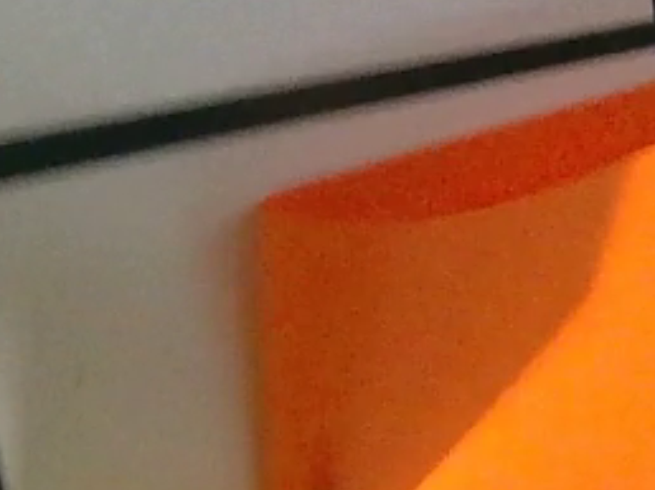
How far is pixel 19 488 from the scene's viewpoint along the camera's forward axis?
82 mm

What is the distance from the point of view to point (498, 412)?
114 mm

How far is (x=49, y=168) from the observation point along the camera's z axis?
84mm

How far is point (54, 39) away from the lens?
0.274 ft

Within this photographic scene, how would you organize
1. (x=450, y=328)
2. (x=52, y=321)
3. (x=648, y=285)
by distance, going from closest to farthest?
1. (x=52, y=321)
2. (x=450, y=328)
3. (x=648, y=285)

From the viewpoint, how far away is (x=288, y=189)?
98 millimetres

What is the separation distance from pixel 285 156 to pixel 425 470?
0.037 metres

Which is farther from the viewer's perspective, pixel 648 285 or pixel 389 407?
pixel 648 285

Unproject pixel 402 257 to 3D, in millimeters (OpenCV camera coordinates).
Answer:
(8, 1, 105)

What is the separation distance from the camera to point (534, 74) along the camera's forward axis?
11.9 centimetres

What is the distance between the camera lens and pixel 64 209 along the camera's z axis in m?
0.084

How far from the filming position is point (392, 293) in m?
0.104

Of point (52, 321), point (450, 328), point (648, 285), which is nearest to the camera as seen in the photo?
point (52, 321)

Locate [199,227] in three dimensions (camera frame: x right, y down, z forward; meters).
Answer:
(-0.012, -0.002, 0.092)

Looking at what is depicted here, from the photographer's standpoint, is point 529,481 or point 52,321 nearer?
point 52,321

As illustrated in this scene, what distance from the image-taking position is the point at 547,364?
0.119 metres

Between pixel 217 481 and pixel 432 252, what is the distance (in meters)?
0.033

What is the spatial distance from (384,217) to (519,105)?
25 millimetres

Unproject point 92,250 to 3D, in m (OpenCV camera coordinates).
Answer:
(-0.020, 0.000, 0.086)

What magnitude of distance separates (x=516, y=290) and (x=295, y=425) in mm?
33

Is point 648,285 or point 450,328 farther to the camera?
point 648,285

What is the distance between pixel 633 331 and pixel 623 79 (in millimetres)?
32
